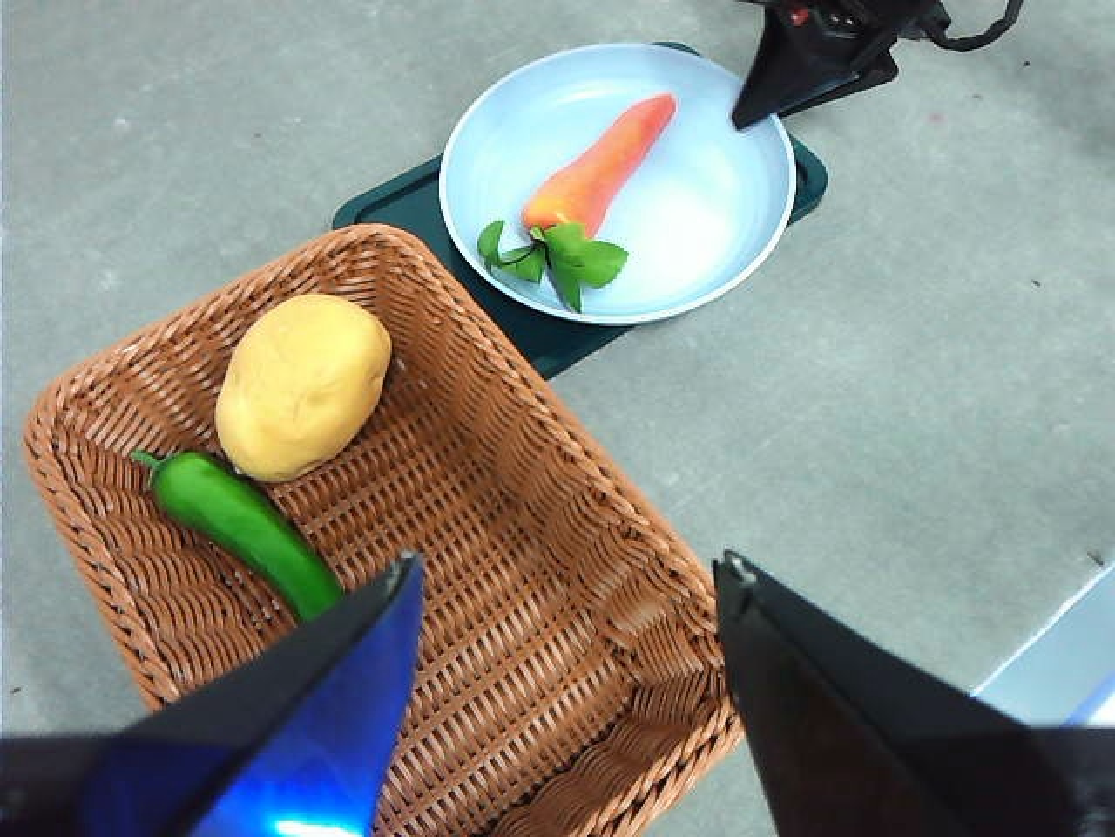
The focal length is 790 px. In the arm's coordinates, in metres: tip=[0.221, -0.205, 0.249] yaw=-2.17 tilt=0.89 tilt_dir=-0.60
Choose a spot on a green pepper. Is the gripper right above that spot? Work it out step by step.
Green pepper: pixel (199, 492)
Spot straight below the gripper: (574, 762)
Gap right in the picture ≈ -0.163 m
Gap up in the picture ≈ 0.106 m
Picture right, in the arm's axes = (cos(yaw), sin(yaw)) = (cos(-2.17), sin(-2.17)) = (-0.564, -0.826)
Picture up, in the arm's axes = (-sin(yaw), cos(yaw)) = (0.826, -0.564)
Move = gap right × picture right + gap up × picture up = -0.163 × (-0.564, -0.826) + 0.106 × (0.826, -0.564) = (0.179, 0.075) m
Goal = tip + move = (0.221, -0.205) + (0.179, 0.075) = (0.400, -0.130) m
Length of the move = √(0.179² + 0.075²) = 0.194 m
Lined up (within 0.02 m)? 0.194 ≥ 0.02, so no
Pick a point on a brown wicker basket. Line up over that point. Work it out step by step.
Brown wicker basket: pixel (570, 707)
Spot straight below the gripper: (574, 762)
Gap right in the picture ≈ -0.002 m
Gap up in the picture ≈ 0.023 m
Picture right, in the arm's axes = (cos(yaw), sin(yaw)) = (cos(-2.17), sin(-2.17)) = (-0.564, -0.826)
Picture up, in the arm's axes = (-sin(yaw), cos(yaw)) = (0.826, -0.564)
Move = gap right × picture right + gap up × picture up = -0.002 × (-0.564, -0.826) + 0.023 × (0.826, -0.564) = (0.020, -0.011) m
Goal = tip + move = (0.221, -0.205) + (0.020, -0.011) = (0.241, -0.216) m
Length of the move = √(0.020² + (-0.011)²) = 0.023 m
Lined up to begin with (within 0.02 m)? 0.023 ≥ 0.02, so no
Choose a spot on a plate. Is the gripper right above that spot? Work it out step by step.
Plate: pixel (702, 210)
Spot straight below the gripper: (574, 762)
Gap right in the picture ≈ 0.079 m
Gap up in the picture ≈ 0.307 m
Picture right, in the arm's axes = (cos(yaw), sin(yaw)) = (cos(-2.17), sin(-2.17)) = (-0.564, -0.826)
Picture up, in the arm's axes = (-sin(yaw), cos(yaw)) = (0.826, -0.564)
Move = gap right × picture right + gap up × picture up = 0.079 × (-0.564, -0.826) + 0.307 × (0.826, -0.564) = (0.209, -0.238) m
Goal = tip + move = (0.221, -0.205) + (0.209, -0.238) = (0.430, -0.443) m
Length of the move = √(0.209² + (-0.238)²) = 0.317 m
Lined up (within 0.02 m)? 0.317 ≥ 0.02, so no
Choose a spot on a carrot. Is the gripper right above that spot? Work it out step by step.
Carrot: pixel (575, 196)
Spot straight below the gripper: (574, 762)
Gap right in the picture ≈ 0.003 m
Gap up in the picture ≈ 0.279 m
Picture right, in the arm's axes = (cos(yaw), sin(yaw)) = (cos(-2.17), sin(-2.17)) = (-0.564, -0.826)
Picture up, in the arm's axes = (-sin(yaw), cos(yaw)) = (0.826, -0.564)
Move = gap right × picture right + gap up × picture up = 0.003 × (-0.564, -0.826) + 0.279 × (0.826, -0.564) = (0.229, -0.160) m
Goal = tip + move = (0.221, -0.205) + (0.229, -0.160) = (0.450, -0.365) m
Length of the move = √(0.229² + (-0.160)²) = 0.279 m
Lined up (within 0.02 m)? 0.279 ≥ 0.02, so no
